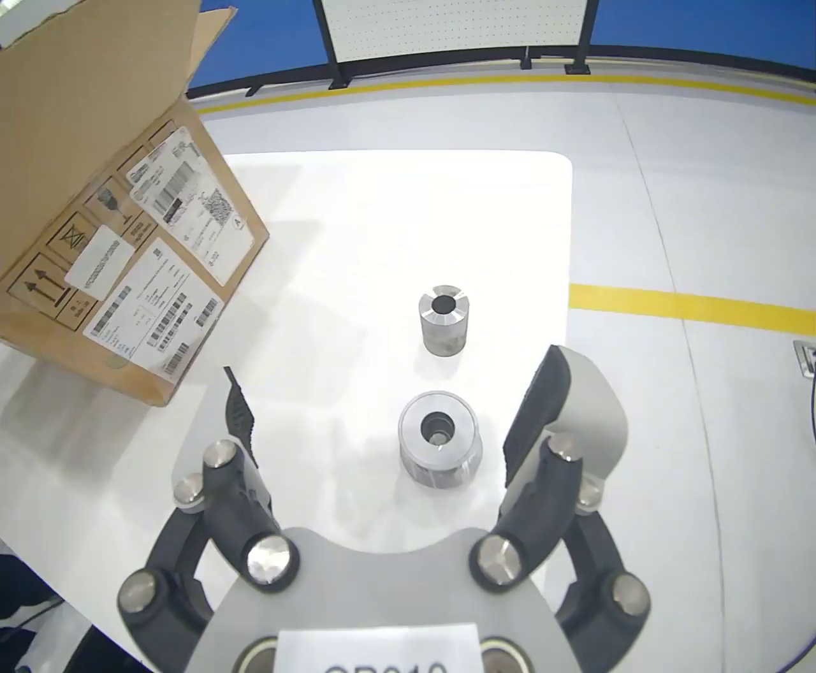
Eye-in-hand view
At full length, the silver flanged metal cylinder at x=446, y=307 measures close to 6.1 cm.
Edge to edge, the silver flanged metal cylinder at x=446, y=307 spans 3.6 cm.
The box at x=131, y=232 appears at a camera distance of 24.5 cm.
